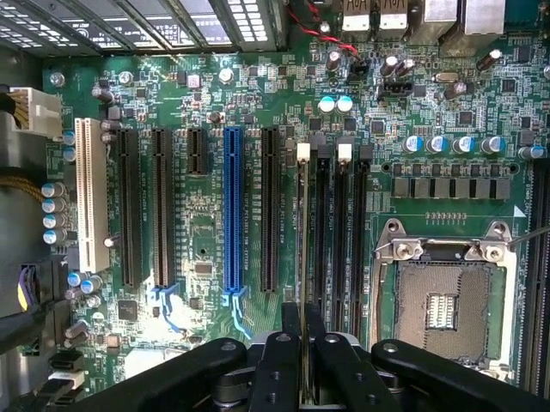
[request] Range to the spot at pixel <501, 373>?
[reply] 18.6 cm.
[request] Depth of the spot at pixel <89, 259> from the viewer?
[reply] 18.8 cm.
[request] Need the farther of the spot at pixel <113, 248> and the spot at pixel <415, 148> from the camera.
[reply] The spot at pixel <113, 248>.
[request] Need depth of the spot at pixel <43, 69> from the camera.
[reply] 19.6 cm.
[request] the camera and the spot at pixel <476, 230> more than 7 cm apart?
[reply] Yes.
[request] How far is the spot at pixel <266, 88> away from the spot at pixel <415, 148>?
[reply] 8.6 cm.
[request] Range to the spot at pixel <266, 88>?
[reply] 18.7 cm.
